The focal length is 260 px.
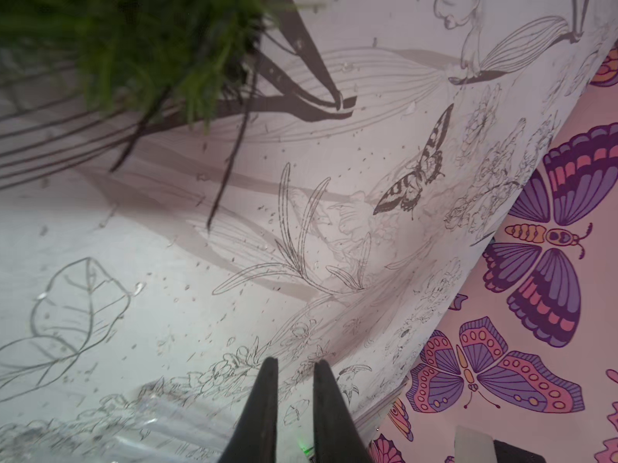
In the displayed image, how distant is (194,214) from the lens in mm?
106

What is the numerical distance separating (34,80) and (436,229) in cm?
30.9

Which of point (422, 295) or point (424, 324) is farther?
point (424, 324)

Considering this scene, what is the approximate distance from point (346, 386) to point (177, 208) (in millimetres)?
337

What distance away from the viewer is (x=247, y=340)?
16.8 centimetres

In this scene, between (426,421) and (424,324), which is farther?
(426,421)

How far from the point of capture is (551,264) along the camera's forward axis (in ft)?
1.450

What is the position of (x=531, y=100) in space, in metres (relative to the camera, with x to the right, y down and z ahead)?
(0.236, -0.131, 0.286)

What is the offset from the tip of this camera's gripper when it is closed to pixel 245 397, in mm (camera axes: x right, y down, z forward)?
(-45, 70, 103)

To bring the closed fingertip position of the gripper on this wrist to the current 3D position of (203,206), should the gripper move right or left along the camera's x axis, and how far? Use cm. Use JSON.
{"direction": "left", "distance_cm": 4.0}

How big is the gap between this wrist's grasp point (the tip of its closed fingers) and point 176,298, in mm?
65

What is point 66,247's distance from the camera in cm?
8.3

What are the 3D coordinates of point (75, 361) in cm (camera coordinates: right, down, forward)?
(-9.5, 5.0, 10.2)

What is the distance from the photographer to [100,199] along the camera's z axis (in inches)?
3.25

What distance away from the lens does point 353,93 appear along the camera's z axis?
130mm

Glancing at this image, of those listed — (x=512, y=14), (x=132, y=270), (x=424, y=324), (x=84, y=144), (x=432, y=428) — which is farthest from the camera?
(x=432, y=428)

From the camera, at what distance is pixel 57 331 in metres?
0.093

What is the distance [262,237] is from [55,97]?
0.090 metres

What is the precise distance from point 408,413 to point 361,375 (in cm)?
35.1

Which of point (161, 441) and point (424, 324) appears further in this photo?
point (424, 324)

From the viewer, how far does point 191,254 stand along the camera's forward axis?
11.3 cm

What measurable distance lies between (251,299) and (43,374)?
0.292 ft

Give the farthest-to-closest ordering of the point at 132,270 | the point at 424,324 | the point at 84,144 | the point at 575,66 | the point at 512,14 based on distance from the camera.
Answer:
the point at 424,324 > the point at 575,66 > the point at 512,14 > the point at 132,270 > the point at 84,144

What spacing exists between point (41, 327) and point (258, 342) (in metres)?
0.113

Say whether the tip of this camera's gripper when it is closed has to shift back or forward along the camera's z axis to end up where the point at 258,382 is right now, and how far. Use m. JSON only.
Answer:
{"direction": "back", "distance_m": 0.017}

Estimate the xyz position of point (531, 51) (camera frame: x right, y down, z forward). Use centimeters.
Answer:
(19.4, -14.8, 23.4)

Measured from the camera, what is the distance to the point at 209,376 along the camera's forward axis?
0.524ft
